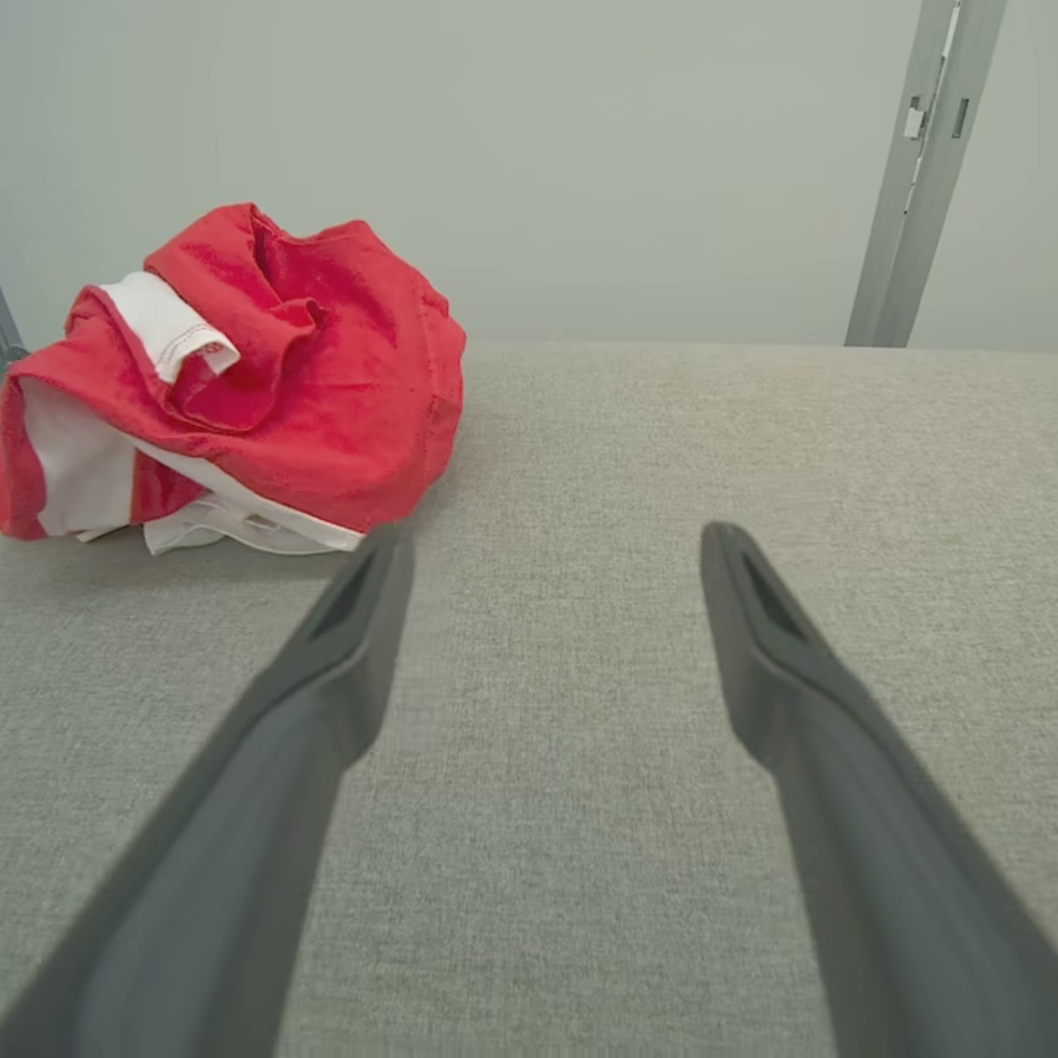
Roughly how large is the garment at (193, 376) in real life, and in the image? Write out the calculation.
Actual size ≈ 16.1 cm
Edges: (14, 365), (460, 394)
Size in the image = √((460 - 14)² + (394 - 365)²) = 447 px
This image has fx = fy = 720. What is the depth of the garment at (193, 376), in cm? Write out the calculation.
Depth = focal length × actual size / size in the image = 720 × 16.1 / 447 = 25.9 cm
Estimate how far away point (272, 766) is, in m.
0.069
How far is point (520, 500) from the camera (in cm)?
33.5
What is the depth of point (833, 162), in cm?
71.1
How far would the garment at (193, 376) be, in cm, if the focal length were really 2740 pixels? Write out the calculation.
Depth = focal length × actual size / size in the image = 2740 × 16.1 / 447 = 98.7 cm
